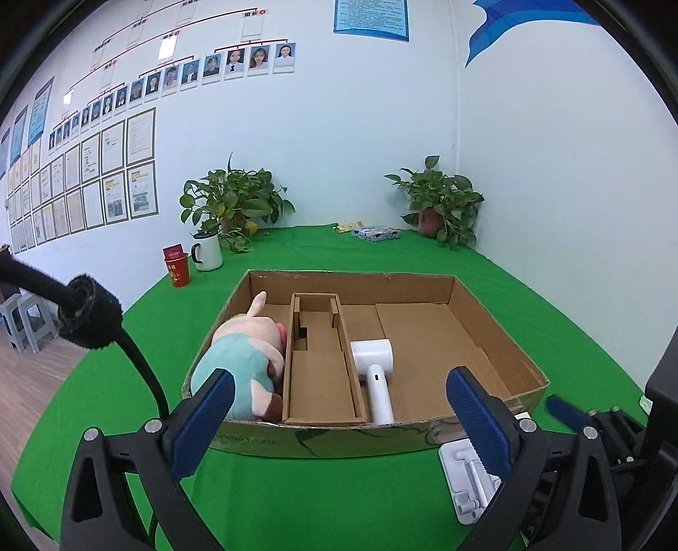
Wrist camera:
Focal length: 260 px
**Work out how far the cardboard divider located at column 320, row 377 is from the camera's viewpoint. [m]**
roughly 0.299 m

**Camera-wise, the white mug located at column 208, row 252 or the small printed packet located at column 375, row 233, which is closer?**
the white mug

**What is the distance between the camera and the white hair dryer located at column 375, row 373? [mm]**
roughly 320 mm

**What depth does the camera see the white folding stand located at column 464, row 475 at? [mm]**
roughly 209 mm

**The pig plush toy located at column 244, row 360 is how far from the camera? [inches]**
roughly 9.7 in

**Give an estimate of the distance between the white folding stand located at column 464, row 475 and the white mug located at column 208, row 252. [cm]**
roughly 80.0 cm

